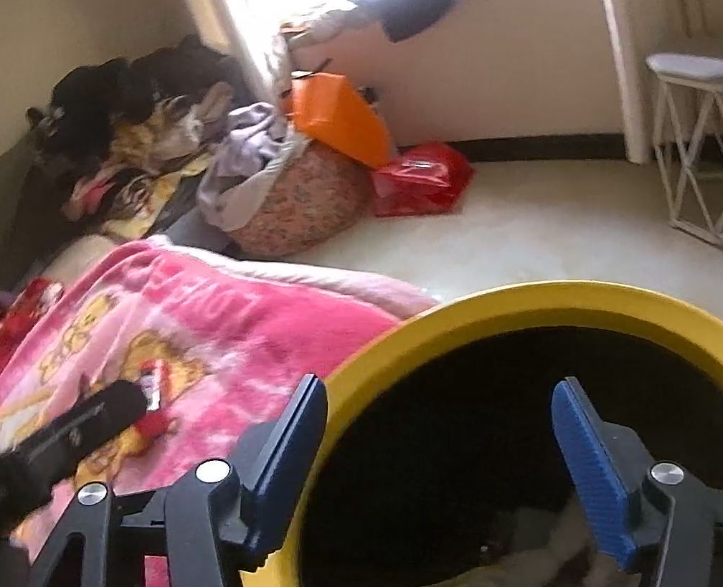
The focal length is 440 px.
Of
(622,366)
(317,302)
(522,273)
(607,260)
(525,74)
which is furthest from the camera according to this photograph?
(525,74)

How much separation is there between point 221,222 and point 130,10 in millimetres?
1774

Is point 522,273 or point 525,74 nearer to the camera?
point 522,273

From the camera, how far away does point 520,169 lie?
4.695 ft

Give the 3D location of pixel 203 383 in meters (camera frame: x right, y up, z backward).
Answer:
(-0.147, -0.082, -0.382)

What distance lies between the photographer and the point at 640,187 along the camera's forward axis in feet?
3.49

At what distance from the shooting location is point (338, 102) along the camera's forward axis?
4.759 feet

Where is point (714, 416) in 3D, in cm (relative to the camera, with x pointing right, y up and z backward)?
(17.5, -6.6, -16.4)

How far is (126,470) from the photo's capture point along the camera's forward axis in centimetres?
32.6

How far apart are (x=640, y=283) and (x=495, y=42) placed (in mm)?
891

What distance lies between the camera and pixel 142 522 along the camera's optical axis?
0.236 feet

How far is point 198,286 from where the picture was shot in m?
0.50

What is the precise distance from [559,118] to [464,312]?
129.7 cm

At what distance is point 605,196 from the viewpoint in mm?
1113

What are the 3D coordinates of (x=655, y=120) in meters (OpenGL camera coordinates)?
(0.680, 0.413, -0.813)

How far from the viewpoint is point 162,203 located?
168.5cm

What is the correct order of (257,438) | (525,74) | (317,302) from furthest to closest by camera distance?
(525,74) > (317,302) > (257,438)

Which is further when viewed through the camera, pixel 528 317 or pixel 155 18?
pixel 155 18

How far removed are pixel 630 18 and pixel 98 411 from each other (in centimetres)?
112.8

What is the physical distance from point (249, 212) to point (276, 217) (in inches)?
3.97

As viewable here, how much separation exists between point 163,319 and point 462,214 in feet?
3.58

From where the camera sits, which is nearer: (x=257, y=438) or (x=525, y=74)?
(x=257, y=438)

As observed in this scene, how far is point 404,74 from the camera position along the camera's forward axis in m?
1.49
